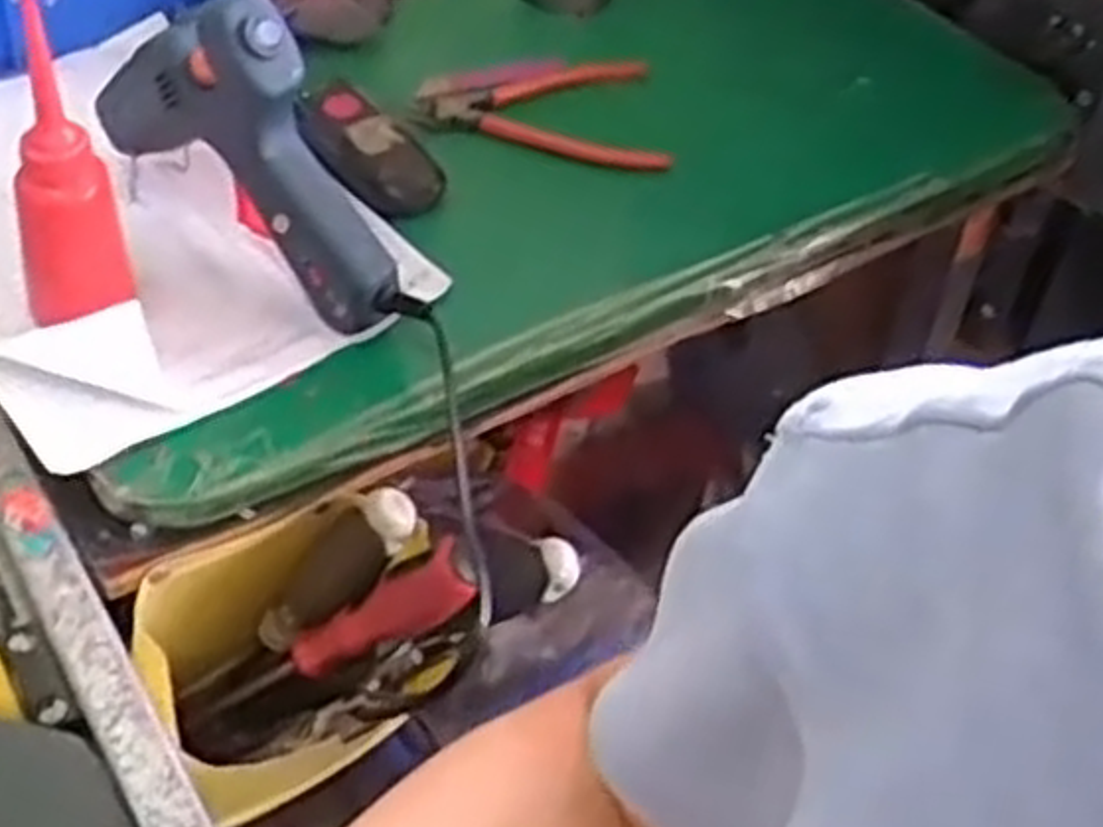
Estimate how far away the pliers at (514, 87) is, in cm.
77.2
